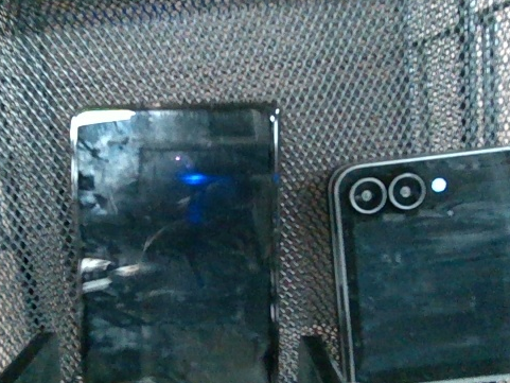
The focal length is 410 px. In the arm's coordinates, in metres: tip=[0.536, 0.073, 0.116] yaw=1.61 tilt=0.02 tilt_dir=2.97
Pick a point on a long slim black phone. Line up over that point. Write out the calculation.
Long slim black phone: at (174, 290)
Where the gripper would land: (182, 345)
Offset right in the image ≈ -0.001 m
Offset up in the image ≈ 0.030 m
Image right, in the arm's axes = (cos(yaw), sin(yaw)) = (cos(1.61), sin(1.61)) = (-0.039, 0.999)
Image up, in the arm's axes = (-sin(yaw), cos(yaw)) = (-0.999, -0.039)
Move = offset right × image right + offset up × image up = -0.001 × (-0.039, 0.999) + 0.030 × (-0.999, -0.039) = (-0.030, -0.002) m
New position = tip + move = (0.536, 0.073) + (-0.030, -0.002) = (0.506, 0.071) m
Distance to move = √((-0.030)² + (-0.002)²) = 0.030 m
Lined up to begin with (within 0.02 m)? 0.030 ≥ 0.02, so no
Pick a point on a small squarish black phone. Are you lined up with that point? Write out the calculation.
Small squarish black phone: at (445, 268)
Where the gripper would land: (182, 345)
Offset right in the image ≈ 0.092 m
Offset up in the image ≈ 0.035 m
Image right, in the arm's axes = (cos(yaw), sin(yaw)) = (cos(1.61), sin(1.61)) = (-0.039, 0.999)
Image up, in the arm's axes = (-sin(yaw), cos(yaw)) = (-0.999, -0.039)
Move = offset right × image right + offset up × image up = 0.092 × (-0.039, 0.999) + 0.035 × (-0.999, -0.039) = (-0.039, 0.091) m
New position = tip + move = (0.536, 0.073) + (-0.039, 0.091) = (0.497, 0.164) m
Distance to move = √((-0.039)² + 0.091²) = 0.099 m
Lined up (within 0.02 m)? 0.099 ≥ 0.02, so no
